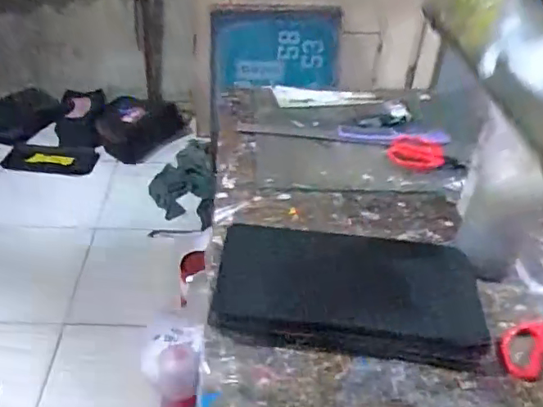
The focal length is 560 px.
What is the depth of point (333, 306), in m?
0.637
